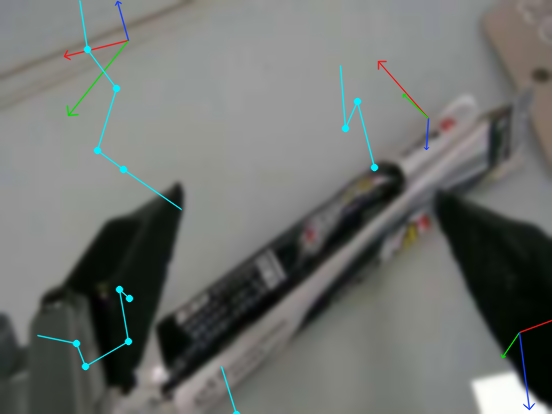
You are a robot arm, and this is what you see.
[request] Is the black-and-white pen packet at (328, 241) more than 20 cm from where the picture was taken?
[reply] No
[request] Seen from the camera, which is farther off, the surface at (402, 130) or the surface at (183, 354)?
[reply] The surface at (402, 130) lies farther out.
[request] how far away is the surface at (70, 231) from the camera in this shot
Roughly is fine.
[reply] The camera is 19 cm from the surface at (70, 231).
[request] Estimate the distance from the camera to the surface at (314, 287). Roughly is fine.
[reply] I'd say 13 cm.
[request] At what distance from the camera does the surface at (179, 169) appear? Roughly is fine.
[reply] I'd say 19 cm.
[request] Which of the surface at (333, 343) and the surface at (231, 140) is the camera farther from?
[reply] The surface at (231, 140), I'd say.
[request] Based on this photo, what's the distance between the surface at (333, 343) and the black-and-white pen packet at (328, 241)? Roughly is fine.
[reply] I'd say 3 cm.
